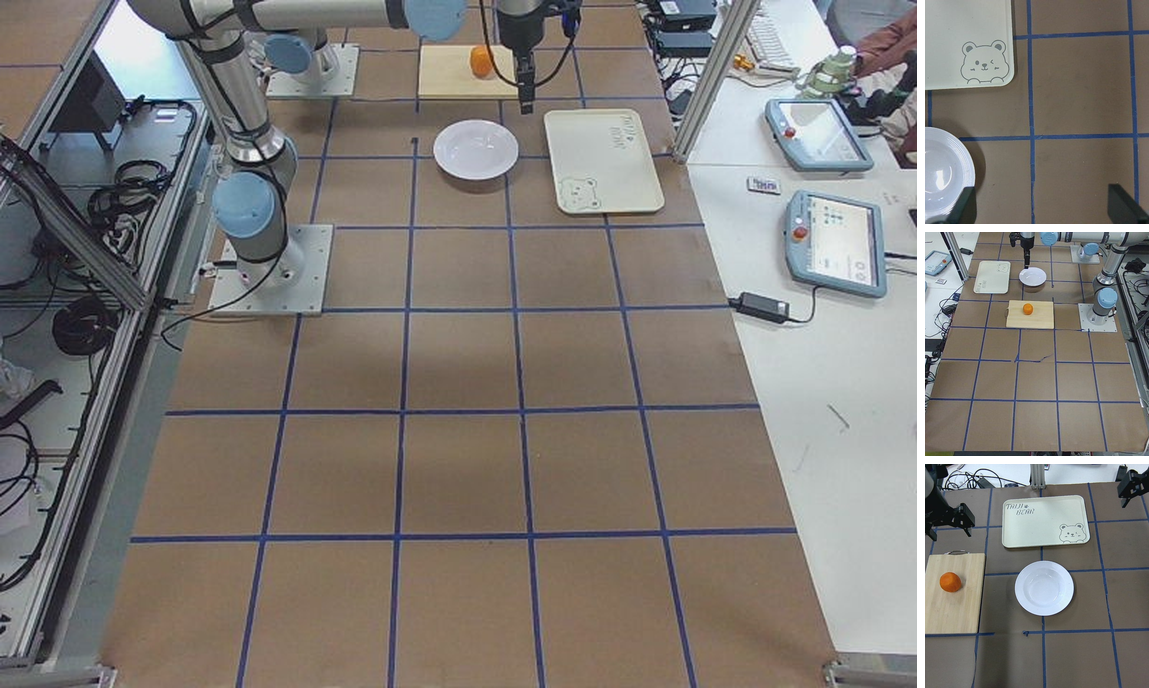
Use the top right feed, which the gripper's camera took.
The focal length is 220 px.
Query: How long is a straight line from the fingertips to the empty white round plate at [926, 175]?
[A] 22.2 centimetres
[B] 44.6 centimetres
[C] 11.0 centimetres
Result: B
